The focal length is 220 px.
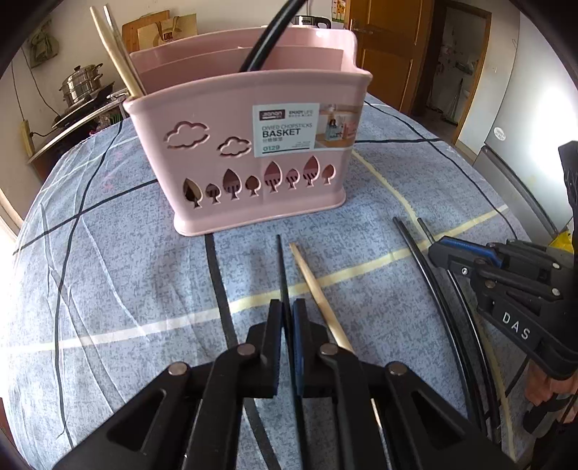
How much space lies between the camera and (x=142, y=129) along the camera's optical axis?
0.089 m

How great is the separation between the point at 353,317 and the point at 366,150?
7.76 inches

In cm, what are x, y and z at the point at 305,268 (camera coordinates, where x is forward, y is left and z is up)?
(14.3, -1.3, -1.3)

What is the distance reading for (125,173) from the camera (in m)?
0.210

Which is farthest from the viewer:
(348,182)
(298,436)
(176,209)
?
(348,182)

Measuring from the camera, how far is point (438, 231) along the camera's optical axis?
16.7 centimetres

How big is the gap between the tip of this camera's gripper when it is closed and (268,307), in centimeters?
1.0

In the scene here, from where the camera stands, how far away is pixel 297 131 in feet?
0.393

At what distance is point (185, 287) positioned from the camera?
13.5 cm

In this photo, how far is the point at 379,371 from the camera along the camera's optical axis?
6.9cm

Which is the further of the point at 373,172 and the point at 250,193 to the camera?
the point at 373,172

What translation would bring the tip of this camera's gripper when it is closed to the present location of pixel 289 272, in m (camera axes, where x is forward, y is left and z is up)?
(0.013, -0.002, 0.020)

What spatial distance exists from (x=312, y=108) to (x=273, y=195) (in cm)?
7.0

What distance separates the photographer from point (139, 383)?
9.6 centimetres

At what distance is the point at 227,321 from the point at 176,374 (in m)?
0.062

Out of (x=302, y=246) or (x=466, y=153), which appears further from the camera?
(x=466, y=153)

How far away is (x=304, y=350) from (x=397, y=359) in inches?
2.94

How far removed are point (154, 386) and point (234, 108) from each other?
128 millimetres

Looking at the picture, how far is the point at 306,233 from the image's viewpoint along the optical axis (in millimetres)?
160

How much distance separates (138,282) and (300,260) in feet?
0.388

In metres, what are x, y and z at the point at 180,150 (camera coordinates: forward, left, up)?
(0.109, 0.061, 0.056)

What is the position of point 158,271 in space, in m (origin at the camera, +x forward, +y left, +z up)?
(0.140, 0.091, -0.016)

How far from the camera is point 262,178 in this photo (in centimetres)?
14.3

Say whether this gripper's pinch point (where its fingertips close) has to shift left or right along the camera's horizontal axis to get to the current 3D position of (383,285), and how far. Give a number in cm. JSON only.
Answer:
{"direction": "right", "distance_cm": 6.6}

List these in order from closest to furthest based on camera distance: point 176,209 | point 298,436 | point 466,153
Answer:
point 298,436 < point 176,209 < point 466,153

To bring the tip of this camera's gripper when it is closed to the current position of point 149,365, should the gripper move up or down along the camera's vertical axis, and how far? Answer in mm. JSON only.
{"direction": "down", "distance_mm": 37}
